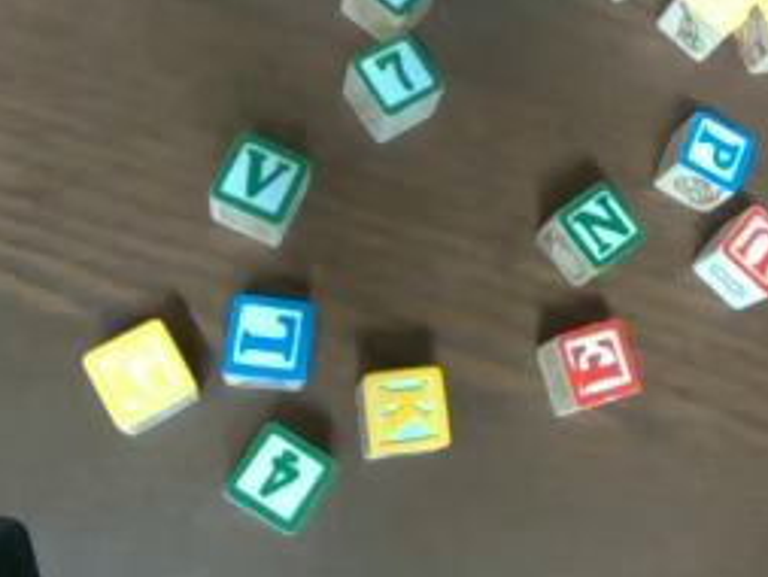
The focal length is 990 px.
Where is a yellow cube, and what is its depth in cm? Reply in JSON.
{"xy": [141, 375], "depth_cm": 35.1}
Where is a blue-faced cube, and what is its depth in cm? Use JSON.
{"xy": [274, 323], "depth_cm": 36.7}
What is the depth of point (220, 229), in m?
0.402
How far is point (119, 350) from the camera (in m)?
0.351
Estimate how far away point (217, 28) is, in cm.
42.6
